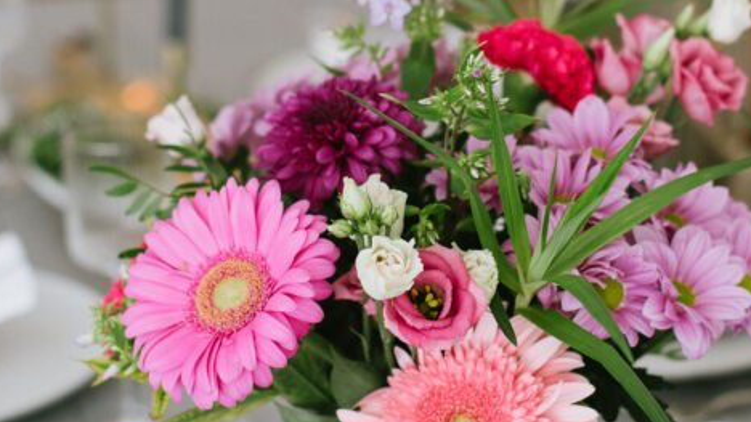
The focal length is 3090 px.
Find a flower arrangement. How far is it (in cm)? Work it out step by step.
Pixel: (454, 241)
Edges: (98, 374), (745, 93)
Span in the image = √((745 − 98)² + (374 − 93)²) = 705 px
Real span ≈ 34.6 cm
Distance = focal length × real span ÷ span in the image = 3090 × 34.6 ÷ 705 = 151.7 cm
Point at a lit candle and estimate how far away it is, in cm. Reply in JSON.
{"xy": [175, 2], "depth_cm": 225.8}
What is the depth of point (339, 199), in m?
1.523
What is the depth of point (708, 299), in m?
1.520
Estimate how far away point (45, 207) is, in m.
2.237
